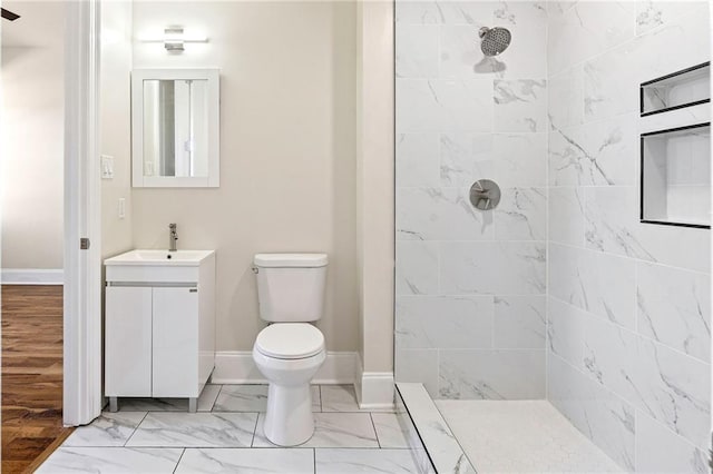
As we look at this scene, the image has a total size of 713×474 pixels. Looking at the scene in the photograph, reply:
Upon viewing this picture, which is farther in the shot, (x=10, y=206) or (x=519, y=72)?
(x=10, y=206)

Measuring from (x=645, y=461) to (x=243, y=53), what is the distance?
278cm

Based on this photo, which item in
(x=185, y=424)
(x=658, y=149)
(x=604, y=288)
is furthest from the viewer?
(x=185, y=424)

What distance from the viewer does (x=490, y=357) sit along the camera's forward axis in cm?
248

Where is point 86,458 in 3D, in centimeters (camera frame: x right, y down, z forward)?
(-112, 92, 211)

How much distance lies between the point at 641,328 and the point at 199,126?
2.44 m

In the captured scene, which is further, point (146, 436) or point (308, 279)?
point (308, 279)

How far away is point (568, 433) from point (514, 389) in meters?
0.32

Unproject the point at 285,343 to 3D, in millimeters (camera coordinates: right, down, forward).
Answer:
(-321, 483, 2322)

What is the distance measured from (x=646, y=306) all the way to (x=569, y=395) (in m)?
0.71

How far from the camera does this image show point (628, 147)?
187 centimetres

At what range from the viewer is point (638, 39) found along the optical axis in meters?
1.78

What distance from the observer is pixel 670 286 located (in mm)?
1627

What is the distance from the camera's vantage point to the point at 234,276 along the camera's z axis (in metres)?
3.05

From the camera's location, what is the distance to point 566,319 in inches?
90.9

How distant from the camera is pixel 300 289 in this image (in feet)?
9.32

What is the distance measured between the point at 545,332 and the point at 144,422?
1.98 metres

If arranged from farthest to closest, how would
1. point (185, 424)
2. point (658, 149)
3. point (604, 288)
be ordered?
point (185, 424) → point (604, 288) → point (658, 149)

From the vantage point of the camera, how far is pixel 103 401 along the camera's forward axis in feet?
8.46

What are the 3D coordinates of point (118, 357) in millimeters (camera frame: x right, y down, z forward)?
(-1181, 600, 2537)

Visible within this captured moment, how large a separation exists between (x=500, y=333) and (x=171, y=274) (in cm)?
164

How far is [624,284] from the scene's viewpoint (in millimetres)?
1900

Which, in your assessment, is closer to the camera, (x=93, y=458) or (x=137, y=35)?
(x=93, y=458)
